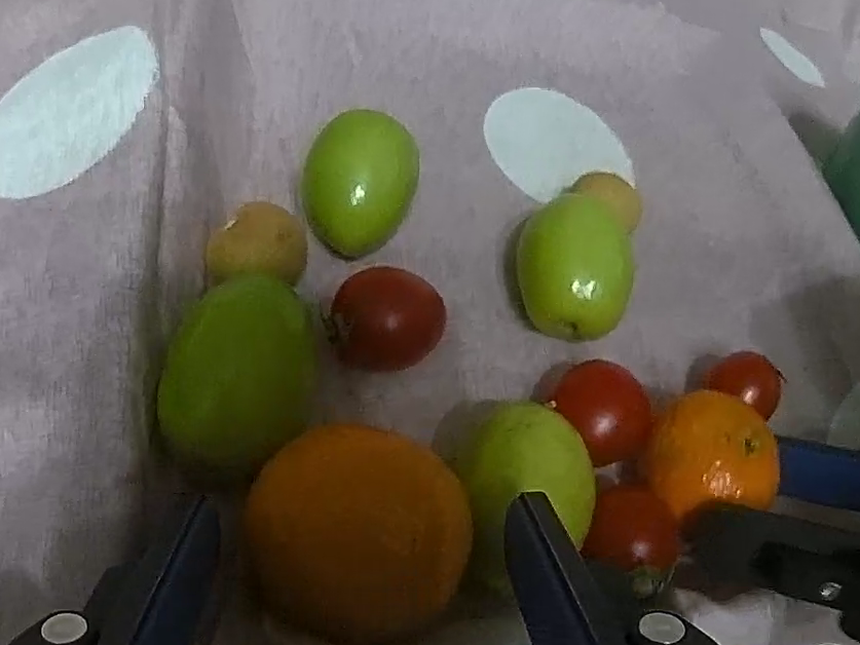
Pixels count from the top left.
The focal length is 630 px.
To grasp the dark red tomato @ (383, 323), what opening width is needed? 3.0 cm
